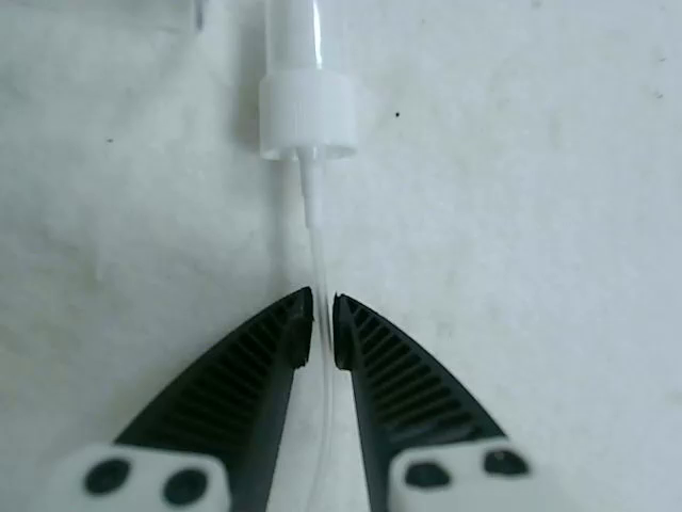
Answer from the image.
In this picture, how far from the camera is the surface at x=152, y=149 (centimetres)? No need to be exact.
13cm.

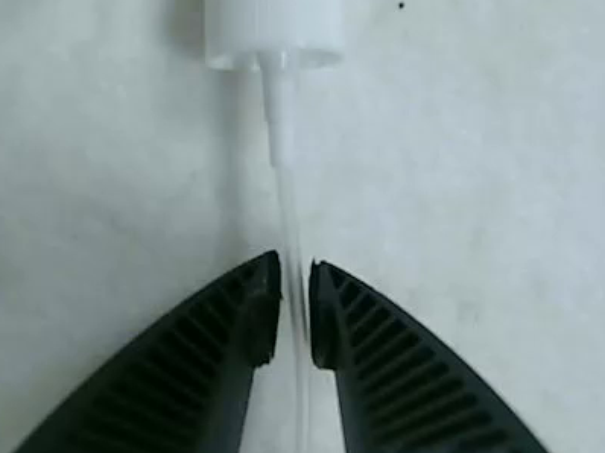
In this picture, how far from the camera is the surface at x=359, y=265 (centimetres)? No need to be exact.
14cm.

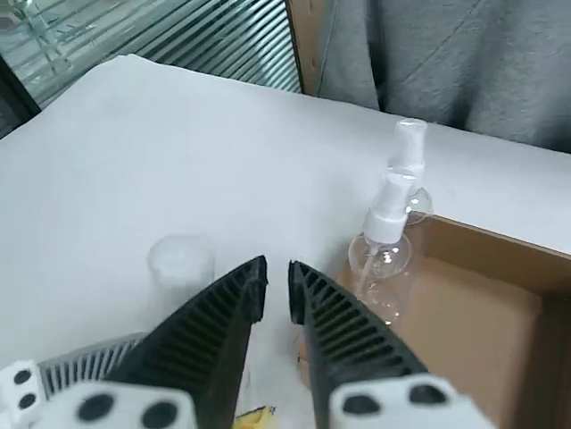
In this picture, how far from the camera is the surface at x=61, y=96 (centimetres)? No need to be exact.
63cm.

